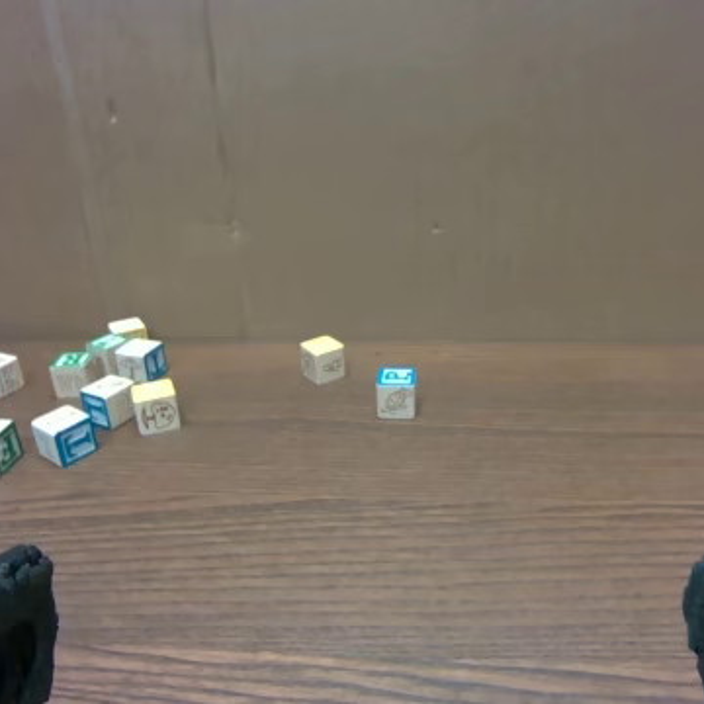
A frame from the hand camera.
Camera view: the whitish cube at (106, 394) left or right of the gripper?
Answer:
left
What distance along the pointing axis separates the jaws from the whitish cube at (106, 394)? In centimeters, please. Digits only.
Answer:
35.6
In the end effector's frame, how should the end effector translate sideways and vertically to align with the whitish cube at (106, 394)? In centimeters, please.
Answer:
left 21.7; down 16.2
